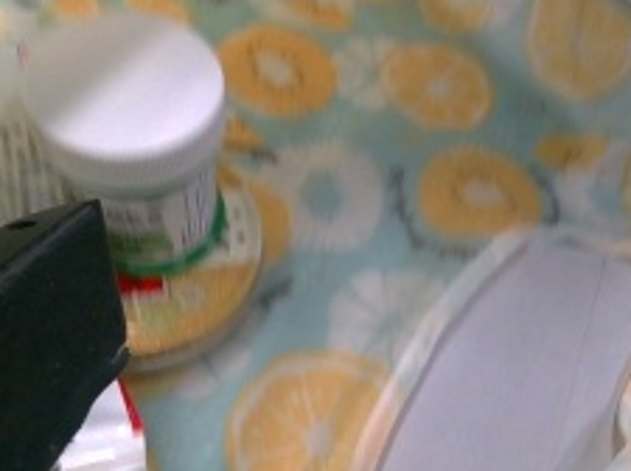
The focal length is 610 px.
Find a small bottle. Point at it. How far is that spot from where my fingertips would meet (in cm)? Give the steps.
Where the fingertips would meet: pixel (405, 254), depth ≈ 10.8 cm
Small bottle: pixel (124, 82), depth ≈ 12.9 cm
Forward = object depth − fingertip depth = 12.9 − 10.8 = 2.1 cm
Right of the fingertips ≈ -5.9 cm
Down from the fingertips ≈ -3.7 cm
Total distance = √(forward² + right² + down²) = √(2.1² + (-5.9)² + (-3.7)²) = 7.3 cm
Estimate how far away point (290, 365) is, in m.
0.185
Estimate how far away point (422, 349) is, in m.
0.194
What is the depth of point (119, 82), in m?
0.128
